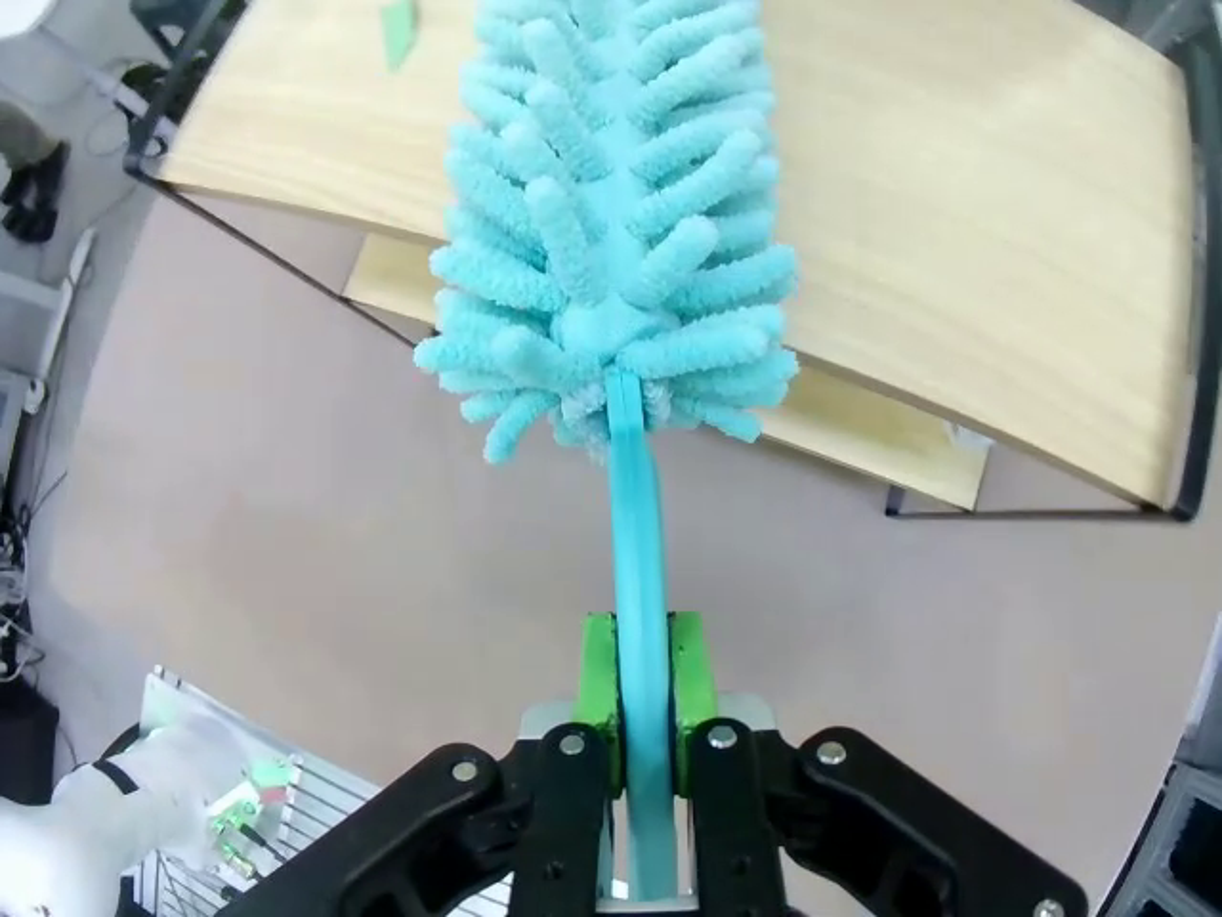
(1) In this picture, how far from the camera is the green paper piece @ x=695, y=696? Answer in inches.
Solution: 5.1 in
